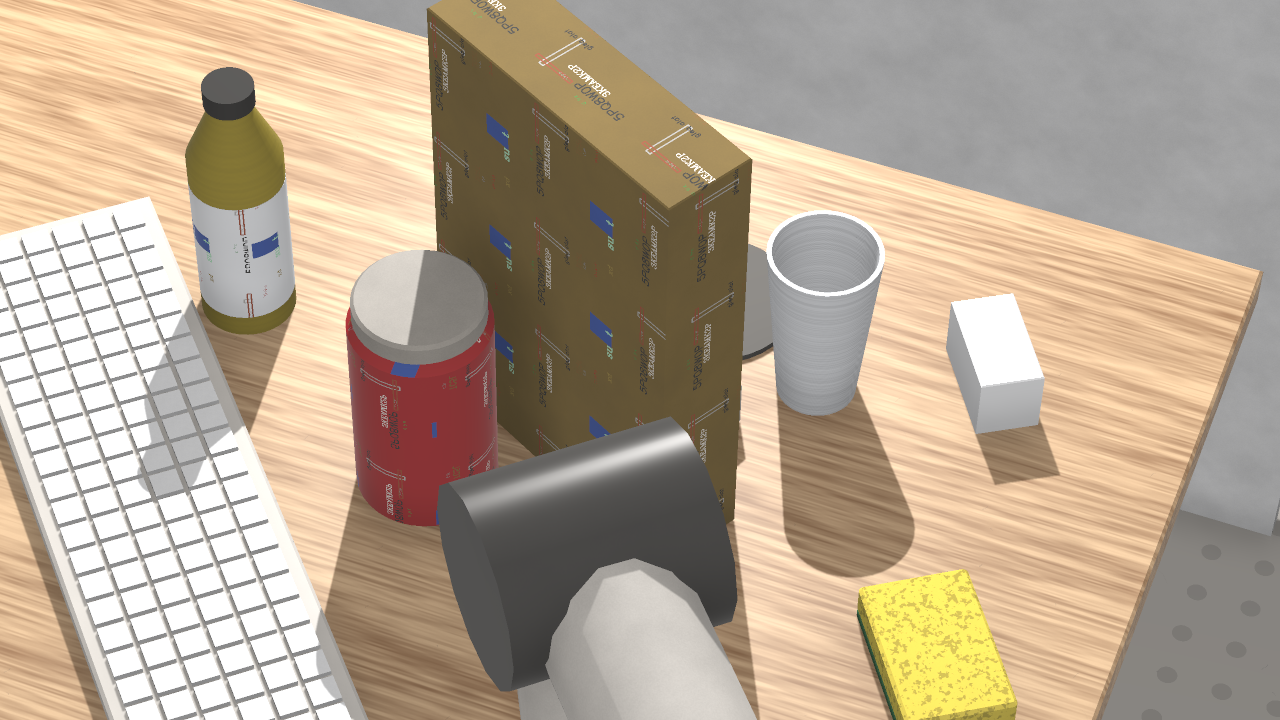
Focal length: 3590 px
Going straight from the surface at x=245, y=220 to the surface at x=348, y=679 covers 0.9 feet.
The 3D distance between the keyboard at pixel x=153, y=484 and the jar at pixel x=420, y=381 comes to 0.6 feet.
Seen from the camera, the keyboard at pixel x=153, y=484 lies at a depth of 6.7 feet.
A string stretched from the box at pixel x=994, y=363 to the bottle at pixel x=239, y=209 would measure 1.5 feet.
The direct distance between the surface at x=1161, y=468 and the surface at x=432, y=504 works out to 1.4 feet.
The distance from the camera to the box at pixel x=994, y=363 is 6.8 feet.
